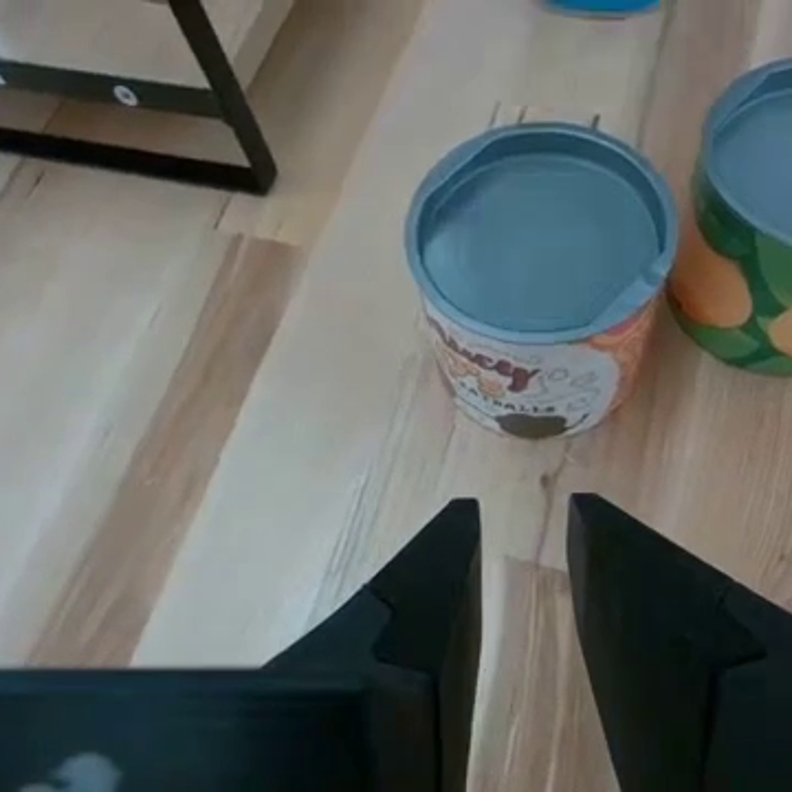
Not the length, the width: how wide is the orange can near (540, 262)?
6.2cm
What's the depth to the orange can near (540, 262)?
17.5cm
